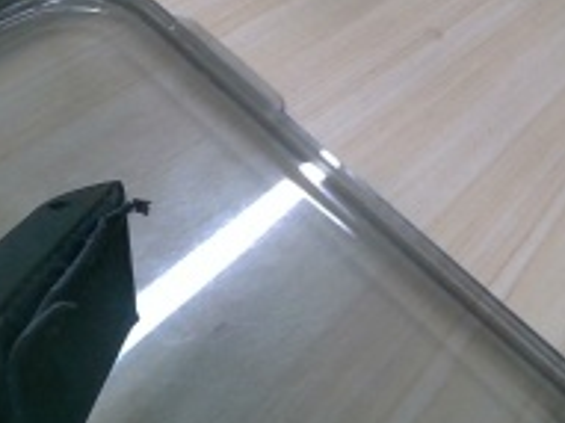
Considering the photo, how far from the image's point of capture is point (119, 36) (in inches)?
7.07

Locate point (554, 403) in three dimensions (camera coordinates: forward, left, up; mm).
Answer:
(147, -63, -44)

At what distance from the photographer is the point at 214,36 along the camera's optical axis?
18.8 centimetres

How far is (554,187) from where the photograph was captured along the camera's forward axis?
18.2 centimetres

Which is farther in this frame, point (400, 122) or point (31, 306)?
point (400, 122)

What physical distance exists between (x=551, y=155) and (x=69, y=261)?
0.15 m

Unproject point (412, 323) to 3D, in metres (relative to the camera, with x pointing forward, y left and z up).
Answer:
(0.152, -0.031, -0.026)

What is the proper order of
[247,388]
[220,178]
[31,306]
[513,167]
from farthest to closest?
[513,167]
[220,178]
[247,388]
[31,306]

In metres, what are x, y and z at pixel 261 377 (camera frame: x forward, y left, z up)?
(0.139, 0.004, -0.035)

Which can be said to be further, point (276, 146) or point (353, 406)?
point (276, 146)

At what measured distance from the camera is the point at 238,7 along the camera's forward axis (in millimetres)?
196

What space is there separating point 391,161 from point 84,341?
11.2 centimetres

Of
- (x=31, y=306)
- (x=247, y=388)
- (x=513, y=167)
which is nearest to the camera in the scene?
(x=31, y=306)

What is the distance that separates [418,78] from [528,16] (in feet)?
0.19

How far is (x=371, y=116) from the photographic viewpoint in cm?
18.3

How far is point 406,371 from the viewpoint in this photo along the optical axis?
14.5 cm

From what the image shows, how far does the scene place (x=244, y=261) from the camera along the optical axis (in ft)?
0.50

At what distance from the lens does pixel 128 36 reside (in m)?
0.18

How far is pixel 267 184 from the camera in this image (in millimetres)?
164

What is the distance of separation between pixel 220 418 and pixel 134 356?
0.072 feet

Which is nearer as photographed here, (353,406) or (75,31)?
(353,406)

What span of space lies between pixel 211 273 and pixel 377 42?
96 mm

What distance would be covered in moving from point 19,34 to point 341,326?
0.12 meters
